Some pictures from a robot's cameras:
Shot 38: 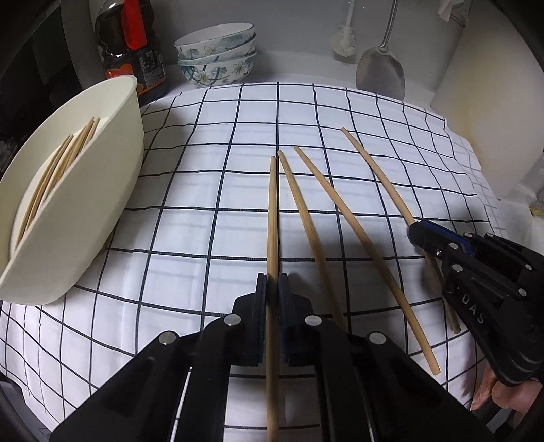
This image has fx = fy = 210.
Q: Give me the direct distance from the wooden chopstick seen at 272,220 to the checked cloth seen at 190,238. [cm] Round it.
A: 6 cm.
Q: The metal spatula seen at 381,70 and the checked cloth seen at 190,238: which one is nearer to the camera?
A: The checked cloth.
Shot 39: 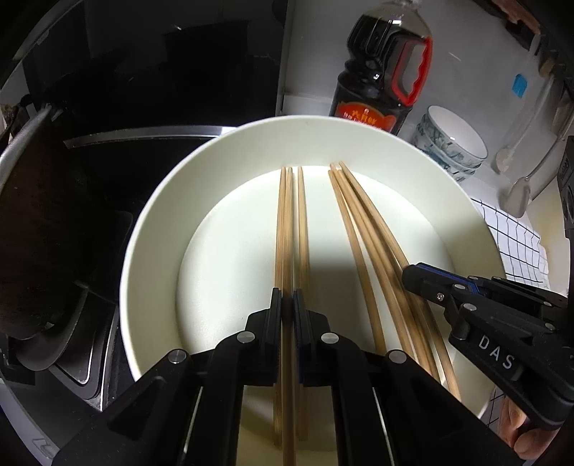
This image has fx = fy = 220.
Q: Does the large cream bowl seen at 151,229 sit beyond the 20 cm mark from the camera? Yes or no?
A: No.
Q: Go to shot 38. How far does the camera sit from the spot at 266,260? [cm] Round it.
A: 14 cm.
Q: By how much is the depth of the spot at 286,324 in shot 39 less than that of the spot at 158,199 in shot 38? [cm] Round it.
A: 3 cm.
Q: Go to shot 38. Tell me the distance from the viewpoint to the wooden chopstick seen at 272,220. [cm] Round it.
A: 15 cm.
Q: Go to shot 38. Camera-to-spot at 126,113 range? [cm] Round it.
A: 11 cm.
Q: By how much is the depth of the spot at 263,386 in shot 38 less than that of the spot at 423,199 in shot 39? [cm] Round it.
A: 10 cm.
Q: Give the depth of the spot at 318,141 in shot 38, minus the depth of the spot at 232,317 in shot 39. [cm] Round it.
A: 6 cm.
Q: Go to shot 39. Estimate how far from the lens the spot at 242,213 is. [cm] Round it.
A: 19 cm.
